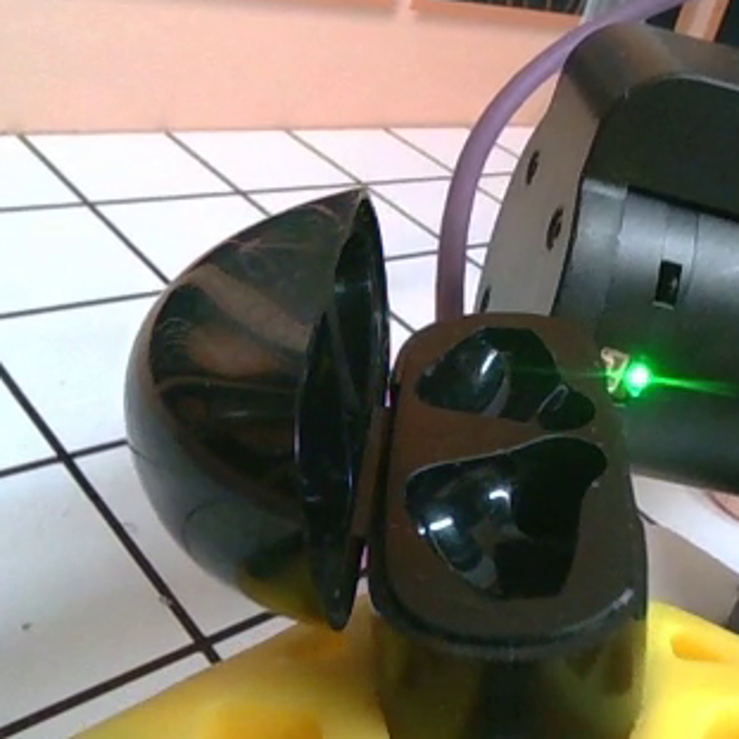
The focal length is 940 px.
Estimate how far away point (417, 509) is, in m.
0.07
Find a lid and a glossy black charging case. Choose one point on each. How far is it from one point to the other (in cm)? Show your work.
Lid: pixel (260, 357), depth ≈ 6.4 cm
Glossy black charging case: pixel (471, 466), depth ≈ 7.3 cm
Gap in the image plane ≈ 1.7 cm
Depth gap = 7.3 − 6.4 = 0.9 cm
Total distance = √(gap in the image plane² + depth gap²) = √(1.7² + 0.9²) = 1.9 cm
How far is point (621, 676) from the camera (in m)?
0.06
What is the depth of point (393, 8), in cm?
73.9
